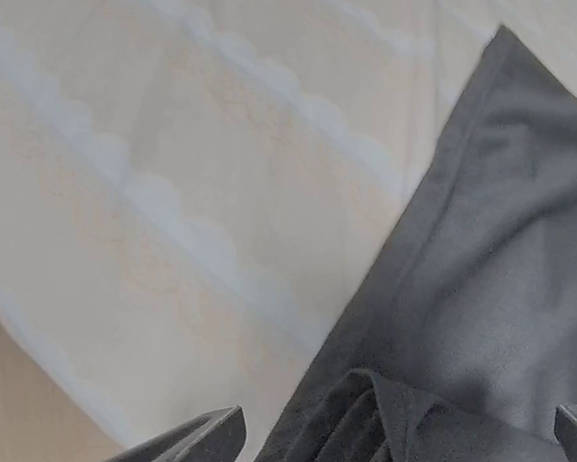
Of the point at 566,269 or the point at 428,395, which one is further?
the point at 566,269

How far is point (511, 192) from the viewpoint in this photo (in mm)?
148

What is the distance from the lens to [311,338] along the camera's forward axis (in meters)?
0.127

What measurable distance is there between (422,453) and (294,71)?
0.595 ft

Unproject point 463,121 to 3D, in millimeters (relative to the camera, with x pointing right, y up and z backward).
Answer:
(91, 61, -163)

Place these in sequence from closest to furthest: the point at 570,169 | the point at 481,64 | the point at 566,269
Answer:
the point at 566,269 → the point at 570,169 → the point at 481,64

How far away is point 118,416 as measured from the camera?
117mm

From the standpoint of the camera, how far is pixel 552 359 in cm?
12.1

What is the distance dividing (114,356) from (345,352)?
0.086 metres

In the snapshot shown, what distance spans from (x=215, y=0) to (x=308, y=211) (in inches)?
5.34

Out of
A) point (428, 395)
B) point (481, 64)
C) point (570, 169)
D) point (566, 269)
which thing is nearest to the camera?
point (428, 395)

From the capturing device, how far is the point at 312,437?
109mm

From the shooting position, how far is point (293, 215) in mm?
141

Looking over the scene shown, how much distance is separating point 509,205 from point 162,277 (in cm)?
16.0

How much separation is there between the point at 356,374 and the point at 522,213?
11.6 cm

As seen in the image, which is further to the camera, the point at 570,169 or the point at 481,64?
the point at 481,64

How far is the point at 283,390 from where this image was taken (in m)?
0.121

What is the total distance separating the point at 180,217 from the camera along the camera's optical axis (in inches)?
5.43

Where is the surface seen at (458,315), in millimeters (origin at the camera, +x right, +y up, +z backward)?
(69, -36, -127)

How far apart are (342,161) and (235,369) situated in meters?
0.097

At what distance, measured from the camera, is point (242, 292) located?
0.429 feet

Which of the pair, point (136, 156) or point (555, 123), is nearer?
point (136, 156)

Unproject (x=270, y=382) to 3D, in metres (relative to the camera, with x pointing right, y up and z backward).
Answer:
(-0.009, -0.055, -0.122)
